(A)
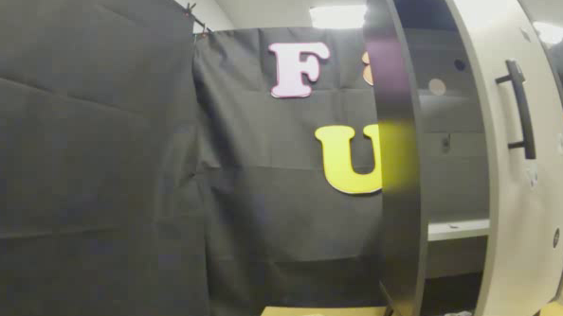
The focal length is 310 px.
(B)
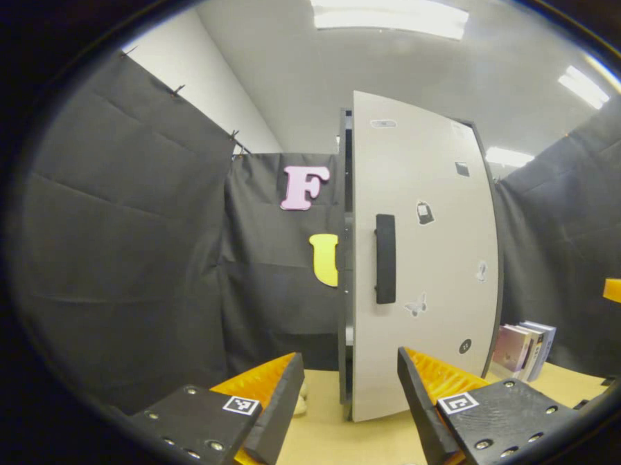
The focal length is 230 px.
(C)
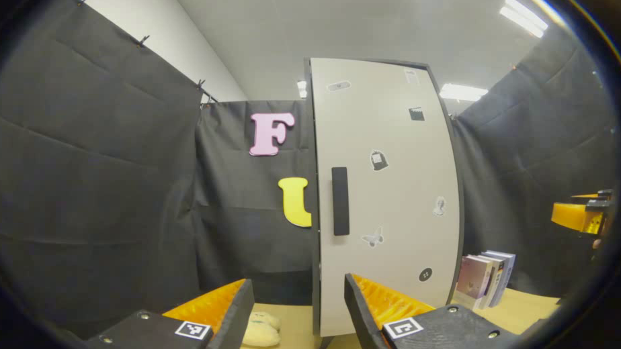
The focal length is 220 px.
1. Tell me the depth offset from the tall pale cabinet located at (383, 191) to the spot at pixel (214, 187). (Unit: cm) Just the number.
67
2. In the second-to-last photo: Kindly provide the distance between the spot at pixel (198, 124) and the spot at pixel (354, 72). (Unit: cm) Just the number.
191
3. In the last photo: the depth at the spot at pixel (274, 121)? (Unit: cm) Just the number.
148
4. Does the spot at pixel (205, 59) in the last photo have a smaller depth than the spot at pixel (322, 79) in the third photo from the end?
Nope.
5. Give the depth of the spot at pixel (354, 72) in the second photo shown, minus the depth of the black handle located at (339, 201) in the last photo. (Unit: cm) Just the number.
135
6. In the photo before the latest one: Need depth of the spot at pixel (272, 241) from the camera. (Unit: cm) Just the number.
127
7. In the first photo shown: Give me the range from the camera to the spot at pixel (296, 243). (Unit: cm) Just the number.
114
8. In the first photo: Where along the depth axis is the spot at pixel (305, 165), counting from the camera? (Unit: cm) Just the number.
123
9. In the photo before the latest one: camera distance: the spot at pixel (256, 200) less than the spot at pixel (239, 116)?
Yep.
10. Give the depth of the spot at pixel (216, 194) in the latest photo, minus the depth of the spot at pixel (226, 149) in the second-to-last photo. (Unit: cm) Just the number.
-24
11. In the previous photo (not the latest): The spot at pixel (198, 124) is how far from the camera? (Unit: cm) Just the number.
110
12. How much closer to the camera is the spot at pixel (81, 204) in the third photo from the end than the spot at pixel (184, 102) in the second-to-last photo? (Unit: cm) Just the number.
26
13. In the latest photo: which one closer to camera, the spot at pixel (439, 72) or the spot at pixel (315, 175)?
spot at pixel (315, 175)
